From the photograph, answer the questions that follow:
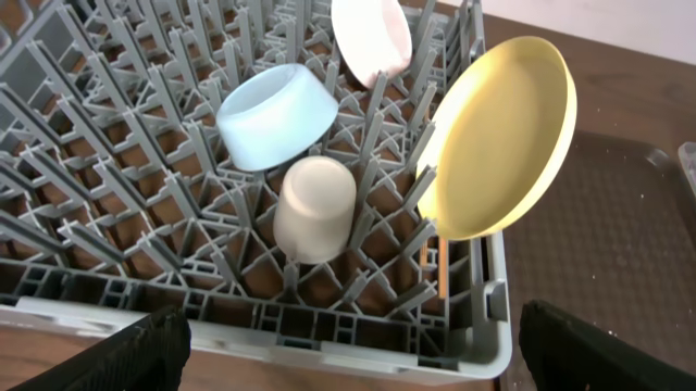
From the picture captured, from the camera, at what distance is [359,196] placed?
1.198 feet

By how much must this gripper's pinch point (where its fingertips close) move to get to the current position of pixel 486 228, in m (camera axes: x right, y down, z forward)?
(0.105, -0.009, 0.175)

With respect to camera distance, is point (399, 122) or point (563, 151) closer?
point (563, 151)

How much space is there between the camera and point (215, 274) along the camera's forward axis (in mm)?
319

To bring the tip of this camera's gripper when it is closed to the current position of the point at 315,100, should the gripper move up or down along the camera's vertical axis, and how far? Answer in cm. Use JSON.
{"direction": "up", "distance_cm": 11.7}

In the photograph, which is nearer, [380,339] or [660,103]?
[380,339]

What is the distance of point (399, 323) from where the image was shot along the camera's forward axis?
0.326 meters

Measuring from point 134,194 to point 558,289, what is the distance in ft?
1.436

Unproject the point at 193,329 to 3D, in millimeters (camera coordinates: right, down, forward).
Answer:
(-108, 92, 241)

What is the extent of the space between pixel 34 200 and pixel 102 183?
0.057 meters

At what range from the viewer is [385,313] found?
0.342 metres

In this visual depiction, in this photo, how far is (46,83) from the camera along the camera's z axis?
1.278 feet

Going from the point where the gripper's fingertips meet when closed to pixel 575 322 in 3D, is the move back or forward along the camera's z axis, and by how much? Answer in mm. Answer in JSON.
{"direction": "back", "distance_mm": 19}

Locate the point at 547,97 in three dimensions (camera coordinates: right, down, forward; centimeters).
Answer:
(15.2, -7.7, 27.1)

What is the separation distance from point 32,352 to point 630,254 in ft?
1.992

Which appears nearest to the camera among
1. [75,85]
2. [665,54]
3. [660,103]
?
[75,85]

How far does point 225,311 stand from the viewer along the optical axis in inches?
12.53

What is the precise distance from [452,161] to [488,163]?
58 millimetres

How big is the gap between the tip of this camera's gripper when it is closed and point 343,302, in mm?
243

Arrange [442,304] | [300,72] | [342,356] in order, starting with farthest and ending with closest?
[442,304] > [300,72] > [342,356]

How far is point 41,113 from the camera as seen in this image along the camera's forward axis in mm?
382

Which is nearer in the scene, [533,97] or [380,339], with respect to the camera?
[533,97]

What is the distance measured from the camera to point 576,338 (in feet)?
0.237

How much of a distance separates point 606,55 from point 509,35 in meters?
0.175

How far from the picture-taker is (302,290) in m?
0.339

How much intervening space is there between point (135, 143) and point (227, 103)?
0.420 ft

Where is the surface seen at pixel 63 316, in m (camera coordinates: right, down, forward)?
(-0.177, 0.074, 0.215)
